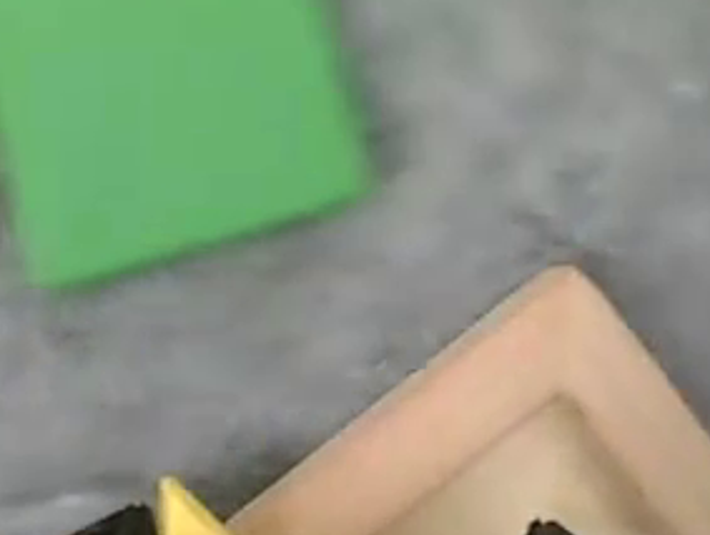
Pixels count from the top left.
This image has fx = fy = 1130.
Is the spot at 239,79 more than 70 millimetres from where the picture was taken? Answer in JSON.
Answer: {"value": true}
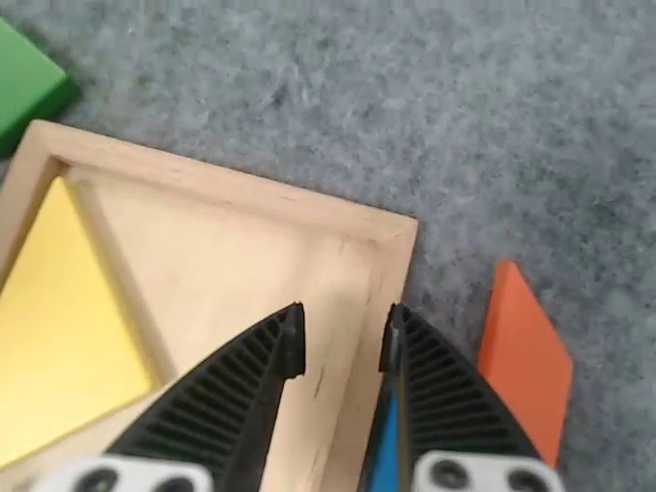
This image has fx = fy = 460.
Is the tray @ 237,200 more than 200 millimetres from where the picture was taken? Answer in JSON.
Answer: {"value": false}
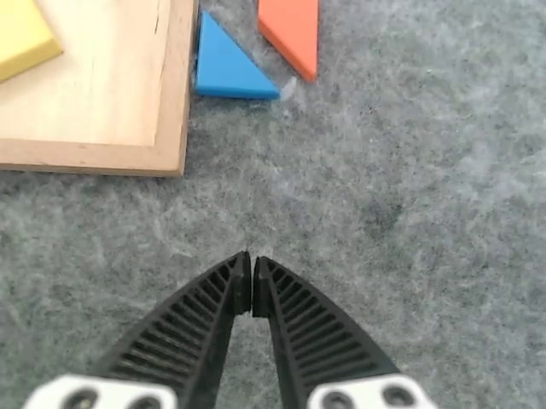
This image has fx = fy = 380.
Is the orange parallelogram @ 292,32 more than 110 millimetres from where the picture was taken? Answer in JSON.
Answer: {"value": true}
